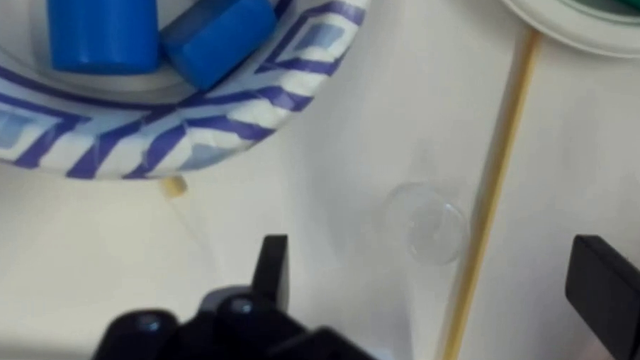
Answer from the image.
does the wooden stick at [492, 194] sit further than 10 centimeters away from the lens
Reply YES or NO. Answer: YES
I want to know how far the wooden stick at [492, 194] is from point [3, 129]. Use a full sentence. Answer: The distance separating the wooden stick at [492, 194] and point [3, 129] is roughly 16.6 centimeters.
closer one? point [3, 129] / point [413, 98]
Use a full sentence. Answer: Of point [3, 129] and point [413, 98], the lower depth value goes to point [3, 129].
